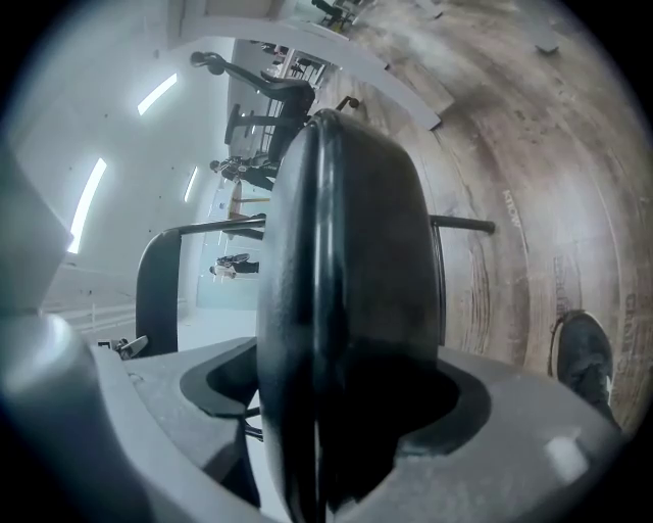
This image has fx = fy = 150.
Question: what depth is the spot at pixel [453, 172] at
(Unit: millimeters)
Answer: 308mm

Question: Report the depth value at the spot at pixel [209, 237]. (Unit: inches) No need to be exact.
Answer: 169in

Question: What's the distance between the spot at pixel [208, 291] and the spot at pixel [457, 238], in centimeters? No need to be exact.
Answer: 566cm

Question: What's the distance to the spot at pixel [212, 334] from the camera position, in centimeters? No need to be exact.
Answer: 253cm

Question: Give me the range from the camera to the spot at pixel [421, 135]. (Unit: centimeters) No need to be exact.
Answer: 38cm

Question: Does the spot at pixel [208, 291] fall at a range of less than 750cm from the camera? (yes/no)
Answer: yes

